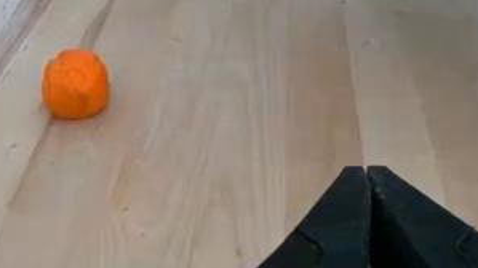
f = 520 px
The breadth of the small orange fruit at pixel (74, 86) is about 1.4 inches.
